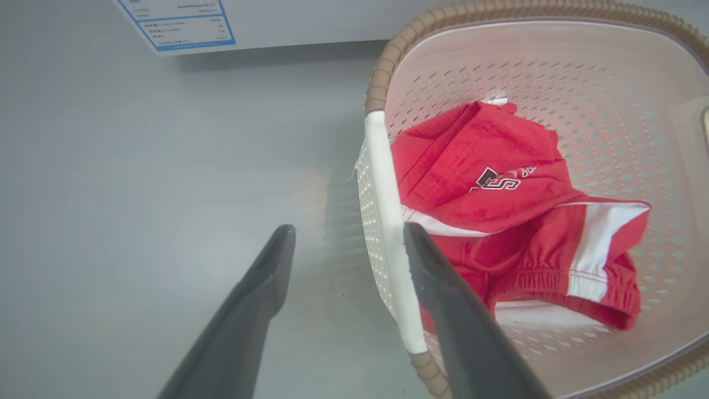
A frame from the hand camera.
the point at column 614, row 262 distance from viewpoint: 178 mm
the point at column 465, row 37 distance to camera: 165 mm
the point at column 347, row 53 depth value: 305 mm
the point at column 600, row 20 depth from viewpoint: 171 mm
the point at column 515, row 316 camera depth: 226 mm
